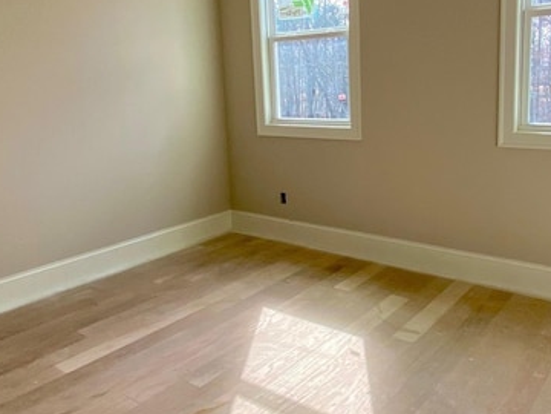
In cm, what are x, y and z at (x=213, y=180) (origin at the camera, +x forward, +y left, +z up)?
(441, 52, 24)

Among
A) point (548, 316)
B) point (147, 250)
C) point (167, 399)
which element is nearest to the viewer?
point (167, 399)

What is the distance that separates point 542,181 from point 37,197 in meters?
3.07

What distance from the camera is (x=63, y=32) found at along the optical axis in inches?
129

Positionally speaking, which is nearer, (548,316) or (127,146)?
(548,316)

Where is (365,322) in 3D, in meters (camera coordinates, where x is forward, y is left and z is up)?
(2.79, -0.49, -0.61)

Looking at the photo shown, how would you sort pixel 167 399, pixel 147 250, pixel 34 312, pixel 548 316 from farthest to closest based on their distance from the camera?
pixel 147 250, pixel 34 312, pixel 548 316, pixel 167 399

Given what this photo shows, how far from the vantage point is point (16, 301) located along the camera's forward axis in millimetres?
3329

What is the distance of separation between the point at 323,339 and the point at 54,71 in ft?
7.66

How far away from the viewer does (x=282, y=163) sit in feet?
13.4

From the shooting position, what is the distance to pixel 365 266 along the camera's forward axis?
11.8 feet

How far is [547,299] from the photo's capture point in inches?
113

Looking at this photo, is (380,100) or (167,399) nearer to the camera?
(167,399)

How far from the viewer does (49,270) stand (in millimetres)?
3466

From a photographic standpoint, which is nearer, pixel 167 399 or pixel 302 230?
pixel 167 399

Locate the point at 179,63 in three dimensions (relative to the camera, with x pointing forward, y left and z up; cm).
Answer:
(397, 74, 113)

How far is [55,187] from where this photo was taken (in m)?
3.42

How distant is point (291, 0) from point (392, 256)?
81.7 inches

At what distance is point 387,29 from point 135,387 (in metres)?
2.50

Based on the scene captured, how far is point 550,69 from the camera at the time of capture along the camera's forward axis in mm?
2648

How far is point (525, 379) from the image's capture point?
7.20 ft

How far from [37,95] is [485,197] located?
2846 mm

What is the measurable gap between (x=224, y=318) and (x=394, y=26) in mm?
2087
